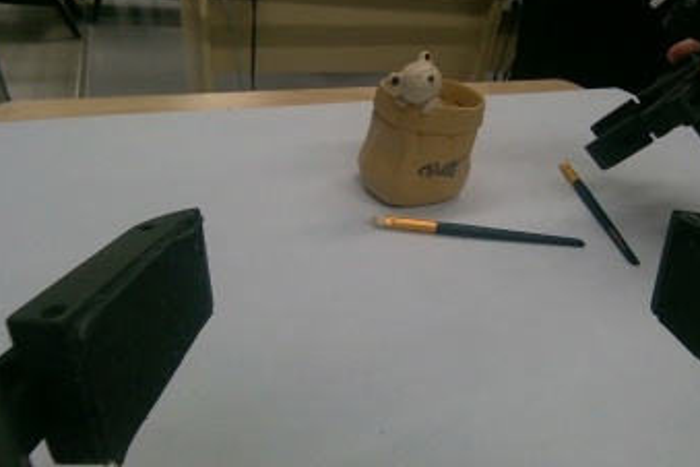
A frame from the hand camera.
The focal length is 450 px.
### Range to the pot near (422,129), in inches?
11.6

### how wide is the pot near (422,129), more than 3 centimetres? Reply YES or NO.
YES

